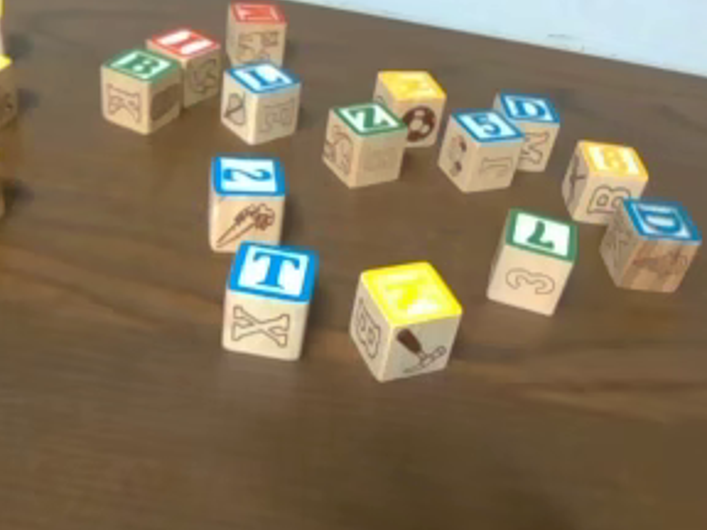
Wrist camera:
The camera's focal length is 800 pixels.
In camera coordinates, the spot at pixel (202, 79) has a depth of 0.428 m.
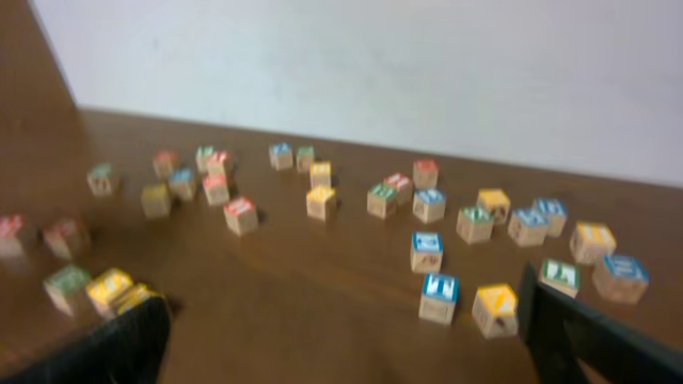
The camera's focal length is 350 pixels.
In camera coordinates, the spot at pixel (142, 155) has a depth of 0.646 m.
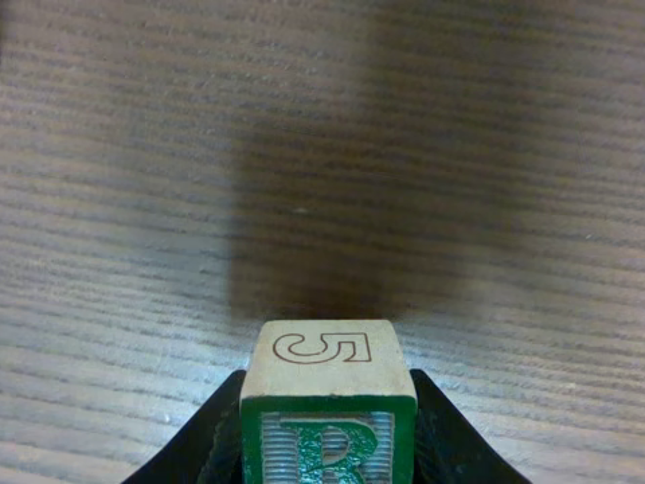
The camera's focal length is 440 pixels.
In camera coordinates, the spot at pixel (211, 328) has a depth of 0.116 m.
